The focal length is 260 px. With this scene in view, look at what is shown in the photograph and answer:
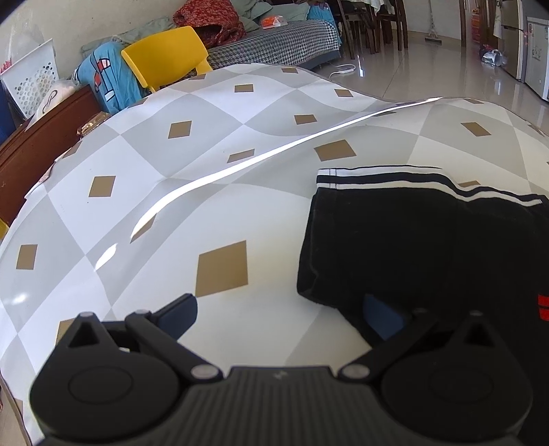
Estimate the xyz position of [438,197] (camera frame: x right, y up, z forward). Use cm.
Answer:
(13.4, 3.2, 18.4)

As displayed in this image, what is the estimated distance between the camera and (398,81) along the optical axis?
4.102 ft

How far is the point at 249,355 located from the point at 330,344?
51 millimetres

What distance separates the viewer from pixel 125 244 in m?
0.292

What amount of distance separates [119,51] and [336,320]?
788mm

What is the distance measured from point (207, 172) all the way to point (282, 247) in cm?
23.4

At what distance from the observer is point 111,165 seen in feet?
1.256

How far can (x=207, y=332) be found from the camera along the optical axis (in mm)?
163

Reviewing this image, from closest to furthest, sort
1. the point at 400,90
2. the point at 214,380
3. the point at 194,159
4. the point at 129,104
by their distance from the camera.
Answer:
1. the point at 214,380
2. the point at 194,159
3. the point at 129,104
4. the point at 400,90

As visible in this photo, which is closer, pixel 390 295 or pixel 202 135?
pixel 390 295

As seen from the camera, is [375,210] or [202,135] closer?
[375,210]

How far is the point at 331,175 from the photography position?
9.18 inches

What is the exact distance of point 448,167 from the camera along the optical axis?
0.240m

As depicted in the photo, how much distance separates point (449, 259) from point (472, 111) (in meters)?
0.395

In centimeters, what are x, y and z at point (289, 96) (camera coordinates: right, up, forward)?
(2.2, 32.1, 53.0)

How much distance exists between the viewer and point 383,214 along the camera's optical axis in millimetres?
187

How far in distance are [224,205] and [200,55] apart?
2.368 feet

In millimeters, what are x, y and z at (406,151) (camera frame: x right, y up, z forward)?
(153, 102, 270)

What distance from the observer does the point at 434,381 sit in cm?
5.0

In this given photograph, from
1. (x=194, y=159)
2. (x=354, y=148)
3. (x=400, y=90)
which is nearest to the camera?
(x=354, y=148)

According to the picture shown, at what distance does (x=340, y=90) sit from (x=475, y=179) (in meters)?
0.491

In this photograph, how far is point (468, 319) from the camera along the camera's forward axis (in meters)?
0.074

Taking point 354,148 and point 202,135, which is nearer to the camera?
point 354,148
